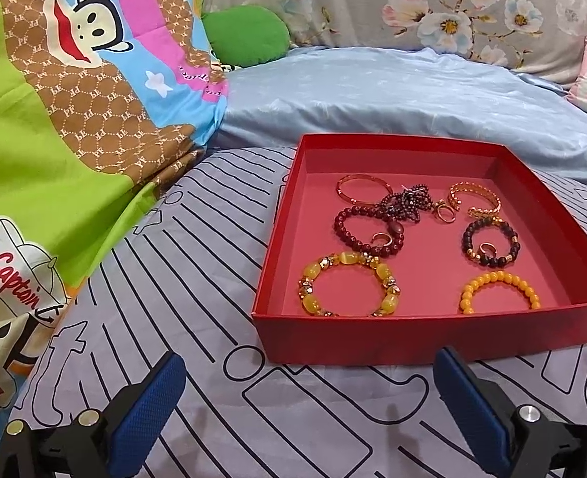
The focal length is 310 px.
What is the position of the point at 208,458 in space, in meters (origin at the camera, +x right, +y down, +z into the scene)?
(-0.047, 0.115, 0.129)

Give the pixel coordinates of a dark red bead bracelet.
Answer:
(369, 231)

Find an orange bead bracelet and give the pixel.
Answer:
(500,289)

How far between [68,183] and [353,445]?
1.256 ft

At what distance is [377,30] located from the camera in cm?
96.3

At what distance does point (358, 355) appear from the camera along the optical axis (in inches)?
6.08

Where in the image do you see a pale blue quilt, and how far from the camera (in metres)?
(407, 101), 0.468 metres

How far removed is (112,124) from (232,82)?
1.353 feet

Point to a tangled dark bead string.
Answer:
(409, 201)

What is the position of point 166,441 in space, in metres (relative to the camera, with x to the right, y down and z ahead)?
(-0.074, 0.112, 0.136)

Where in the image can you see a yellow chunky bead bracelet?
[347, 286]

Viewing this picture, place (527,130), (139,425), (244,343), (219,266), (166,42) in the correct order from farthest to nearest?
(166,42), (527,130), (219,266), (244,343), (139,425)

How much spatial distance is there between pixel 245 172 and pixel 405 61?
0.827 metres

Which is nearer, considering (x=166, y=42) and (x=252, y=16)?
(x=166, y=42)

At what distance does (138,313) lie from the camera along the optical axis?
21.2 cm

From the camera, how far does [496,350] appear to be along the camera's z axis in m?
0.142

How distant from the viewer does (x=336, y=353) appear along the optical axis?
0.154 metres

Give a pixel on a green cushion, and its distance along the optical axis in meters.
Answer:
[249, 33], 0.896 meters

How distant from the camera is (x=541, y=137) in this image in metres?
0.385

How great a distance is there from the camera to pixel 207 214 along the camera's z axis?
0.306m

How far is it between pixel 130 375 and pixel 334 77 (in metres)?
0.701

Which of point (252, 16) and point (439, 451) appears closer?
point (439, 451)

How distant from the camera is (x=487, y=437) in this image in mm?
57
